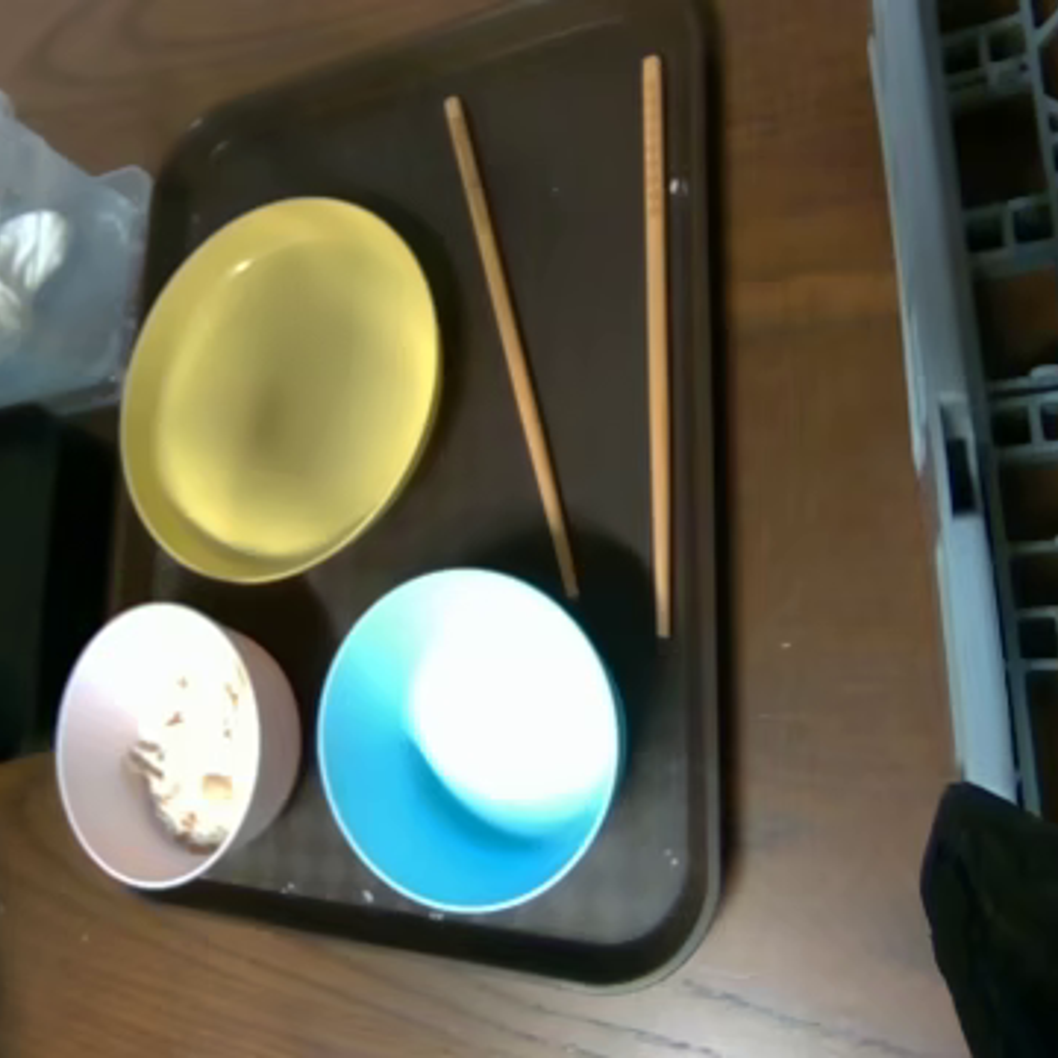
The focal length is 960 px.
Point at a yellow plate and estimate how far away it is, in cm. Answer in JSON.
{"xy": [283, 365], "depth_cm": 46.1}
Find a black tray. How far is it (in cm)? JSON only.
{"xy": [342, 136], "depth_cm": 46.9}
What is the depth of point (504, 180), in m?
0.418
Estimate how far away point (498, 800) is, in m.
0.374
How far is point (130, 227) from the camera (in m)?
0.528
